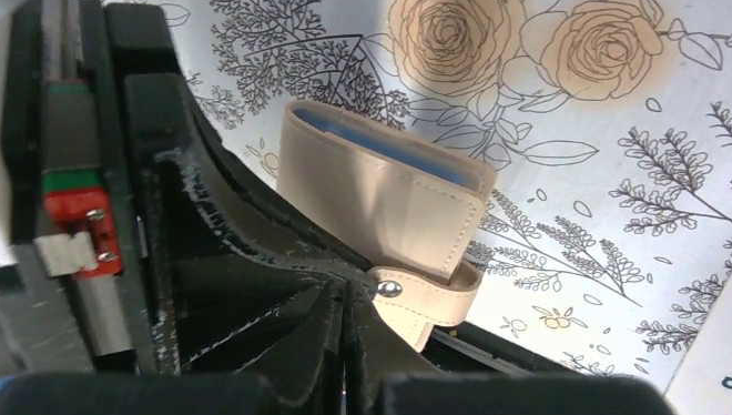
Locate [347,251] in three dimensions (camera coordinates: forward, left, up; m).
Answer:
(0.169, 0.007, -0.016)

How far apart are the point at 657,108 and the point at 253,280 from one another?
121 millimetres

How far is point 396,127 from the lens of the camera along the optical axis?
0.554 feet

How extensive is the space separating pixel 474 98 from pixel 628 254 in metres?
0.071

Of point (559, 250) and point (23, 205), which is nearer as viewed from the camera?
point (23, 205)

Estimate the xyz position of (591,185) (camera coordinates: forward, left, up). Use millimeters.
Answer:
(151, -69, 7)

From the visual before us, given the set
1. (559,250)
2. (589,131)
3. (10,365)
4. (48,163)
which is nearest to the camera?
(48,163)

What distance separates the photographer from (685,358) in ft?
0.542

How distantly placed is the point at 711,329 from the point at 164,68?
6.94 inches

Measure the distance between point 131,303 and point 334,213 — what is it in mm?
98

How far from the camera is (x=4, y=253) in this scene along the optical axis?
66 mm

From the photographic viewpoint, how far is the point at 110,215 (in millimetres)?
71

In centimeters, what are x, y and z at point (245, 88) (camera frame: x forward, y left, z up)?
(18.8, 4.7, 4.6)

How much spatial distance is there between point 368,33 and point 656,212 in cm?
10.4

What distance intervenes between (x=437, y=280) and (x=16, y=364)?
0.420 feet

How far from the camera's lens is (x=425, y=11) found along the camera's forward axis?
0.478 ft

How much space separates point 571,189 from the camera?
154mm

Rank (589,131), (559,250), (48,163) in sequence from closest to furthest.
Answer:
(48,163) < (589,131) < (559,250)

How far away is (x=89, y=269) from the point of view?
0.076 meters

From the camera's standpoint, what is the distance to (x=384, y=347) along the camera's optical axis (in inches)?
3.62

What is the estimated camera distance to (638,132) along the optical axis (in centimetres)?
13.8

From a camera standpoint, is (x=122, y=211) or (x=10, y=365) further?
(x=10, y=365)

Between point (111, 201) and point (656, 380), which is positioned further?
point (656, 380)
